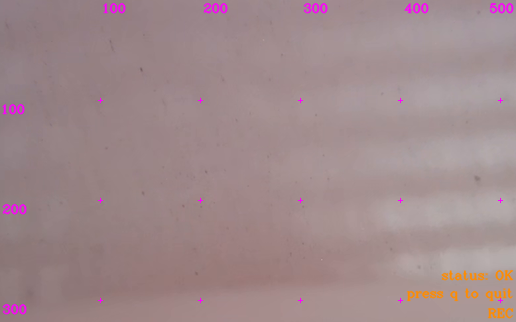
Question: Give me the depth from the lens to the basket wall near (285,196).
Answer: Its depth is about 5.2 inches.

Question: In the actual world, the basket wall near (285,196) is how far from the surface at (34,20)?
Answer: roughly 3.3 inches

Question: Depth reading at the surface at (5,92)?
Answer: Roughly 5.3 inches.

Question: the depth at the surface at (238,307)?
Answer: I'd estimate 5.0 inches.

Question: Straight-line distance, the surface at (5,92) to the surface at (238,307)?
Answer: They're about 3.3 inches apart.

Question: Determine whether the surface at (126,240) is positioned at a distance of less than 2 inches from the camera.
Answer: no

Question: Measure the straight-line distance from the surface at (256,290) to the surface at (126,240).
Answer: Roughly 1.6 inches in a straight line.

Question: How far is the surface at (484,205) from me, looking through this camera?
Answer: The surface at (484,205) sits about 5.2 inches away.

